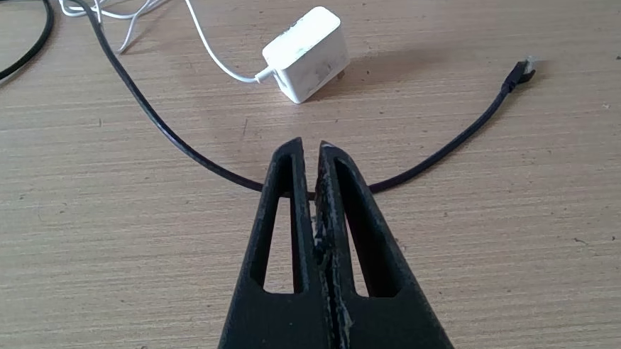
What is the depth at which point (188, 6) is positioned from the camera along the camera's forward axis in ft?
1.354

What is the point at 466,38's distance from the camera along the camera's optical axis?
393mm

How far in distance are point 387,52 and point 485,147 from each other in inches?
4.38

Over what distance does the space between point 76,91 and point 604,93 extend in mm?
402

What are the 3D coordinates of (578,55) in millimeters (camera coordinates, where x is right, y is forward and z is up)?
(213, 385, 95)

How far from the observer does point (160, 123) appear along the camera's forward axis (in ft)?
1.064

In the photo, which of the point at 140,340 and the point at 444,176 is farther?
the point at 444,176

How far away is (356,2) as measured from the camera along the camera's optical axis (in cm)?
42.1

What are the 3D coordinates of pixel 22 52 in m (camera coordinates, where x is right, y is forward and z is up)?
(-0.245, 0.371, 0.104)

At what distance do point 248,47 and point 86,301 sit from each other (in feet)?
0.765

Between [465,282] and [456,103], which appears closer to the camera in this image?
[465,282]

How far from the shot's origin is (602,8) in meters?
0.422

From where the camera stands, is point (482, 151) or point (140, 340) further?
point (482, 151)

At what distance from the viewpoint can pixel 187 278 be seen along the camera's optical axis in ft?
0.864

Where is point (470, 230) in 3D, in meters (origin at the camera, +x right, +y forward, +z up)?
(0.099, 0.295, -0.035)

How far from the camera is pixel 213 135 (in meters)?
0.327

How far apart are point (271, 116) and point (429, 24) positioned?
0.551 feet

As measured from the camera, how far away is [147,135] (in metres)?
0.325

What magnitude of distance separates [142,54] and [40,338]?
23.2 centimetres

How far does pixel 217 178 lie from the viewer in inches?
12.14

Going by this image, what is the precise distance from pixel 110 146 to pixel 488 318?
0.265 metres
